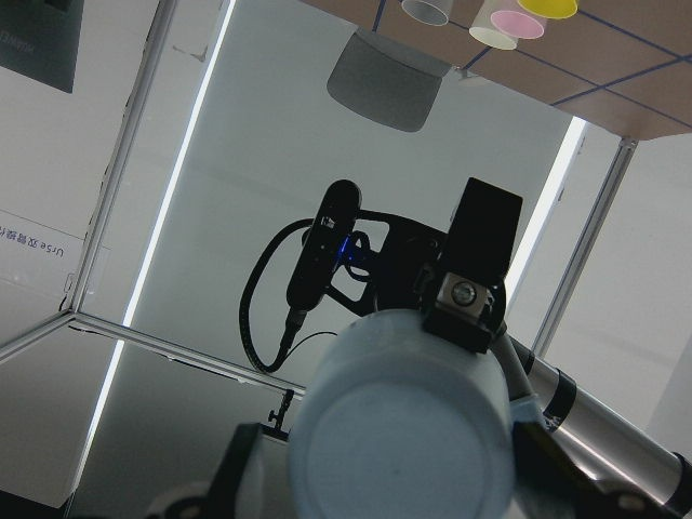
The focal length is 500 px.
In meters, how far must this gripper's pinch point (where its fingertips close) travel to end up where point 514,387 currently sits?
0.275

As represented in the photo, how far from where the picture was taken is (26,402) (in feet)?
7.971

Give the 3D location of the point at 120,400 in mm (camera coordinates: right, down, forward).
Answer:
(-1119, 698, 2412)

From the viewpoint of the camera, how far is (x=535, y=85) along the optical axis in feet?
3.820

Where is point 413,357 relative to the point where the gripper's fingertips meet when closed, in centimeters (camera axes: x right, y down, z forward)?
(0.8, -3.0, -1.0)

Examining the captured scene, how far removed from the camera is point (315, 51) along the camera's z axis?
2.207 metres

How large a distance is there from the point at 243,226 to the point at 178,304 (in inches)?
19.39

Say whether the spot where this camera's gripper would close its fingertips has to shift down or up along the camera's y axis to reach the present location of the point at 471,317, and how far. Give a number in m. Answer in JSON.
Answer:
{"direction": "up", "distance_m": 0.039}

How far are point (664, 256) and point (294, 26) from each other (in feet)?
6.652

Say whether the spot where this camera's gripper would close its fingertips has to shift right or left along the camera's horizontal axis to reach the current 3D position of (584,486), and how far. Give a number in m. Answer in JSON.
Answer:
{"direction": "right", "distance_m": 0.042}

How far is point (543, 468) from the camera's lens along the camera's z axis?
0.127 metres

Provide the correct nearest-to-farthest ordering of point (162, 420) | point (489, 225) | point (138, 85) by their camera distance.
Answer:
point (489, 225) → point (138, 85) → point (162, 420)

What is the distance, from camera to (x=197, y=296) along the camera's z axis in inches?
93.78

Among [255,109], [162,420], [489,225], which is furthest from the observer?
[162,420]

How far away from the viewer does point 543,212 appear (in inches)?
92.73

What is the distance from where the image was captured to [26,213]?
7.474 feet

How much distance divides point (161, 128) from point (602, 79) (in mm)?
1875

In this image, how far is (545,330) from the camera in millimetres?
1311

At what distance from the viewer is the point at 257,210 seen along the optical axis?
7.616ft

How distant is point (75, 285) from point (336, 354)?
50.16 inches

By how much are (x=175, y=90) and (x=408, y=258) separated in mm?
2248

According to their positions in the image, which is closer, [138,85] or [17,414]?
[138,85]

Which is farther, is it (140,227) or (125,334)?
(140,227)

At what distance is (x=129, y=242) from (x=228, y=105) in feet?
2.602

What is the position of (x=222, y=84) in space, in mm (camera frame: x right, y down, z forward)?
(-580, -766, 2231)

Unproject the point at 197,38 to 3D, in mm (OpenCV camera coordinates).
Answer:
(-680, -958, 2193)

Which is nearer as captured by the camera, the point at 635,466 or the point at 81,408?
the point at 635,466
